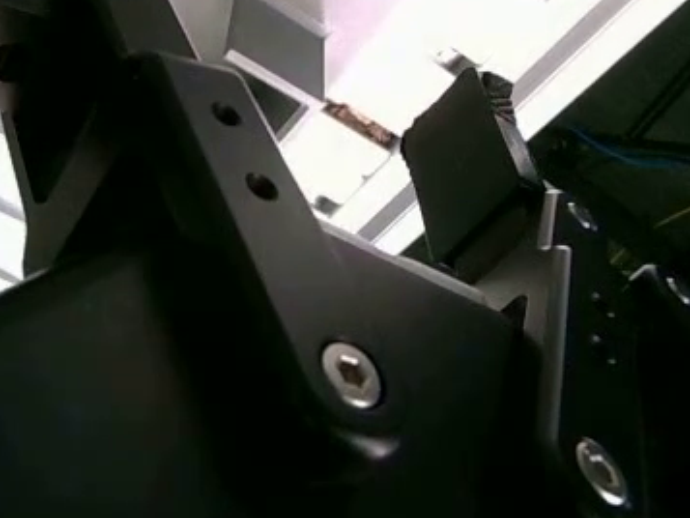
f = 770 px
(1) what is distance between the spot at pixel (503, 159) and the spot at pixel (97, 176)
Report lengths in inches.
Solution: 2.7
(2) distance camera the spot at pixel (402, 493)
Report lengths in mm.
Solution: 75
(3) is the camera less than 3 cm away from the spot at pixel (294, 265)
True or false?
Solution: False.
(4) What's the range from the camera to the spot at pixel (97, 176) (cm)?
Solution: 9.7
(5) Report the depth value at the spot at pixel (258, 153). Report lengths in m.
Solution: 0.088
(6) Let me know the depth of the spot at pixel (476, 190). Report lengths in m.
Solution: 0.135
